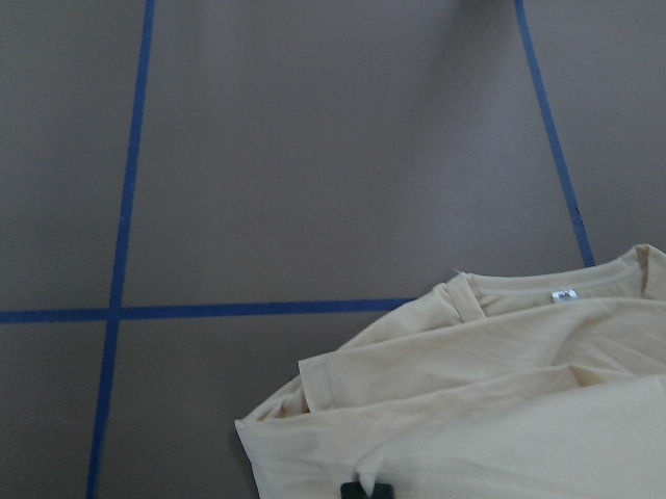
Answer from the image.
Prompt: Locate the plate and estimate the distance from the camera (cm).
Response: not in this picture

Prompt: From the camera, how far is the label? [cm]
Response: 40.0 cm

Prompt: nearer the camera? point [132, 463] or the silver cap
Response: not in view

